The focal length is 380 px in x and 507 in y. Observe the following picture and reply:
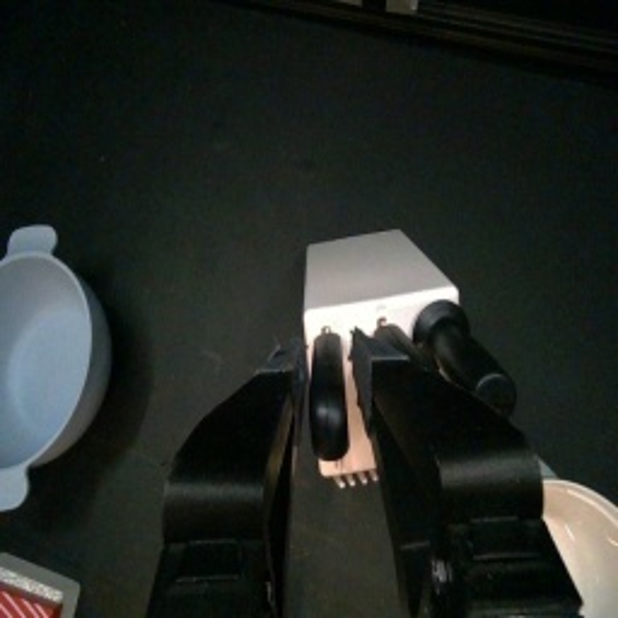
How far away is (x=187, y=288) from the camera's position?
0.331 meters

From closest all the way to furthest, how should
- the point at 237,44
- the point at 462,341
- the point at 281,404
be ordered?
1. the point at 281,404
2. the point at 462,341
3. the point at 237,44

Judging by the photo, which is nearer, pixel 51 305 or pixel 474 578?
pixel 474 578

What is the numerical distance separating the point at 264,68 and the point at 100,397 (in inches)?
10.49

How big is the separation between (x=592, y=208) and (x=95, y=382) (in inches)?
15.62

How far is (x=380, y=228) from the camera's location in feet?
1.043

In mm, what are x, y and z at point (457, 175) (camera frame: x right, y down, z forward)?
(125, -85, 318)

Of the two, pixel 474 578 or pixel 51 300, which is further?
pixel 51 300

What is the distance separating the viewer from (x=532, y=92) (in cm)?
32.4

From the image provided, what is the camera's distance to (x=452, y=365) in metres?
0.138

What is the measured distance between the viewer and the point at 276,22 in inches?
14.83

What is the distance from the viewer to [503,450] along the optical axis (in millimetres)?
73

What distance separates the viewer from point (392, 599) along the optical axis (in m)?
0.263

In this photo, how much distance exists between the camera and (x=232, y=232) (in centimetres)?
33.6

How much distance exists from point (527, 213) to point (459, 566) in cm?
29.5

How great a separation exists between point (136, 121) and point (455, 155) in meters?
0.304

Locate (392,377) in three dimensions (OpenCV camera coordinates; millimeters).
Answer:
(23, 14, 105)
